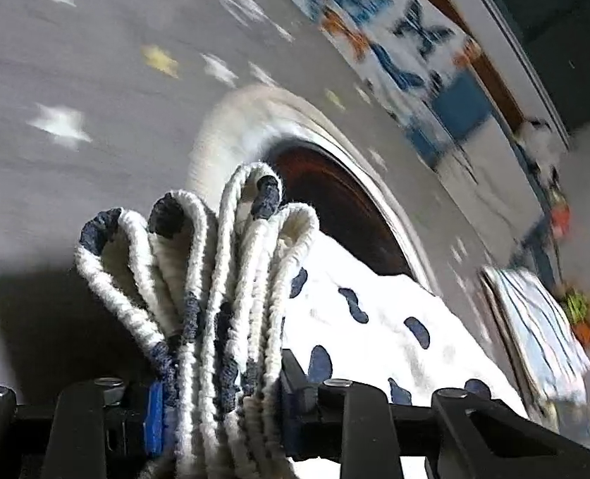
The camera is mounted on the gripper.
**What's the distance from my viewpoint to the folded cloth at pixel (536, 338)? Use a full sentence.**
The folded cloth at pixel (536, 338) sits 649 mm from the camera.

**Pixel (363, 406) closer than 200 mm to the lens?**
yes

**For the log: distance between pixel (104, 95) and pixel (194, 116)? Use a full sentence.**
From pixel (104, 95) to pixel (194, 116) it is 67 mm.

